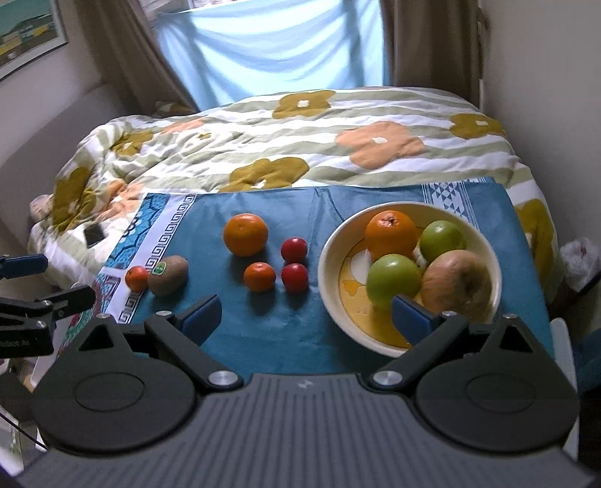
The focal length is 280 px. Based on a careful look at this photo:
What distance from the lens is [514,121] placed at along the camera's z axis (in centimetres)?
86.7

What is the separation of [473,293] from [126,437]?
0.837ft

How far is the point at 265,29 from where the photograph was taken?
1.249 metres

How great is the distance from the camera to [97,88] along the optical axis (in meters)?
1.209

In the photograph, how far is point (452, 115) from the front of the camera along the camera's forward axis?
36.06 inches

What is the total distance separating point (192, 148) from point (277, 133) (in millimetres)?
360

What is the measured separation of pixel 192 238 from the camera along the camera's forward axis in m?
0.411

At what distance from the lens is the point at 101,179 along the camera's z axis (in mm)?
916

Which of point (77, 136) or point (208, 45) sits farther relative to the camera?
point (208, 45)

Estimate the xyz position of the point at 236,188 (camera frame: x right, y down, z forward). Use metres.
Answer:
(-0.205, -0.128, 0.831)

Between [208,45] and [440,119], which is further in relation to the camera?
[208,45]

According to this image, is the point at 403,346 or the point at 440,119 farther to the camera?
the point at 440,119

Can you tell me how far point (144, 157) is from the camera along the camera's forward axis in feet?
3.488

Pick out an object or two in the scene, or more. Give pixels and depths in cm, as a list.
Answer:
- brownish apple (456, 283): 21.1 cm
- flowered duvet (300, 143): 89.5 cm
- blue cloth (300, 330): 28.0 cm
- cream bowl (495, 270): 24.6 cm
- dark phone (94, 235): 79.4 cm

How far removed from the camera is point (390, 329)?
10.19 inches

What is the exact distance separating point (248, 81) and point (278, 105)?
0.493m

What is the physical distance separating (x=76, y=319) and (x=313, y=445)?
47.2cm

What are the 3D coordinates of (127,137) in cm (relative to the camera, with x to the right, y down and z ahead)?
(-91.7, -48.2, 119.2)
